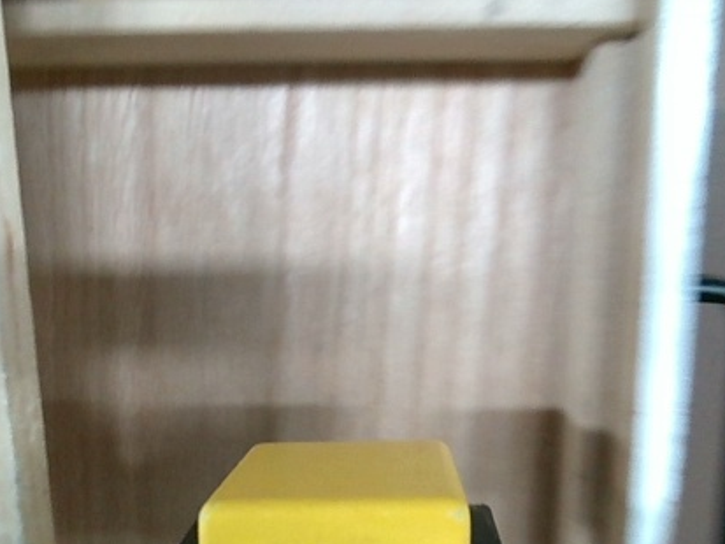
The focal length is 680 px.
camera range to point (193, 325) - 234 millimetres
distance camera to point (685, 506) - 336 millimetres
point (11, 436) distance from lens - 160 millimetres
depth of point (18, 21) - 178 millimetres
